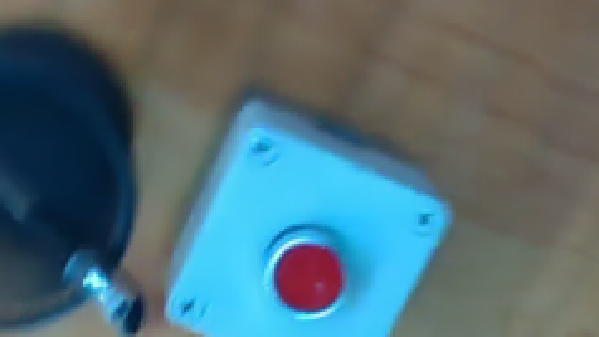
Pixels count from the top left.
Could you tell me the width of the red button @ (310, 277)? (Unit: centimeters) -> 2.2
Estimate the camera's range to the red button @ (310, 277). (Unit: centimeters) -> 36.6
